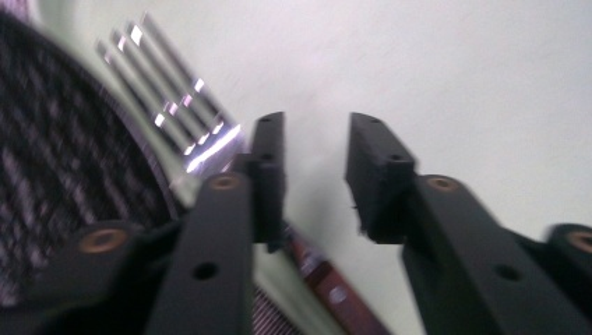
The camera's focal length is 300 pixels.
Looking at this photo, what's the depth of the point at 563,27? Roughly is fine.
The point at 563,27 sits about 16cm away.
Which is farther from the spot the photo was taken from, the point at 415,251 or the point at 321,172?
The point at 321,172 lies farther out.
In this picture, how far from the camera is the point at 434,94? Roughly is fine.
Estimated at 14cm.
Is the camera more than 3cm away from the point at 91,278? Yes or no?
Yes.
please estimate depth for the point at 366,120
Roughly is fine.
Roughly 10cm from the viewpoint.
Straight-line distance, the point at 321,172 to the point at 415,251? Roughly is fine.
Looks like 6cm.
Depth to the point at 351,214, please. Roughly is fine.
12cm, roughly.
